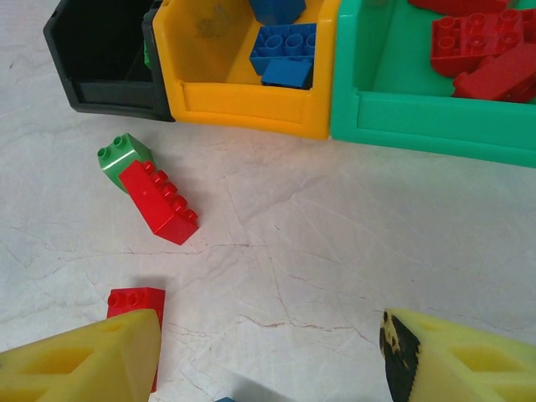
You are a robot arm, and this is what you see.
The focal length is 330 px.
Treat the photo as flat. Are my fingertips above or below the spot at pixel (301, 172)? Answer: below
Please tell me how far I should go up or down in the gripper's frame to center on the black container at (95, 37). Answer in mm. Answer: up: 76 mm
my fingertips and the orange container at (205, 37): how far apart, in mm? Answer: approximately 225 mm
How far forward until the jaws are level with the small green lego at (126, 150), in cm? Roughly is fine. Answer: approximately 18 cm
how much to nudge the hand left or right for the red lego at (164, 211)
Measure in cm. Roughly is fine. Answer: left: 7 cm
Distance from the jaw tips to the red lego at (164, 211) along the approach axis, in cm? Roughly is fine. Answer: approximately 12 cm
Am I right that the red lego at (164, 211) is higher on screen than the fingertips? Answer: yes
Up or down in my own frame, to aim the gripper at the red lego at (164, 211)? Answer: down
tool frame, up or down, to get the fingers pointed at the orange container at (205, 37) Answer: up
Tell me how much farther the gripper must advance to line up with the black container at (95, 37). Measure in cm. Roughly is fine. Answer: approximately 27 cm
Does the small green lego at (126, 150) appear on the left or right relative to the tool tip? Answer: left
